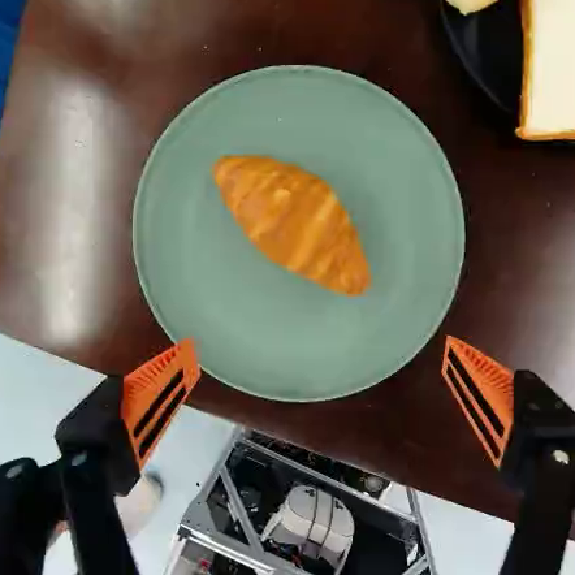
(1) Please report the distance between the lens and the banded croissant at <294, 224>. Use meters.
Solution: I'd estimate 0.210 meters.
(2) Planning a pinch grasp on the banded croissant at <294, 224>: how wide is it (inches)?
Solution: About 2.6 inches, judging by the image.
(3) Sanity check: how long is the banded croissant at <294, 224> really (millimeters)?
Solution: I make the banded croissant at <294, 224> about 124 millimeters.
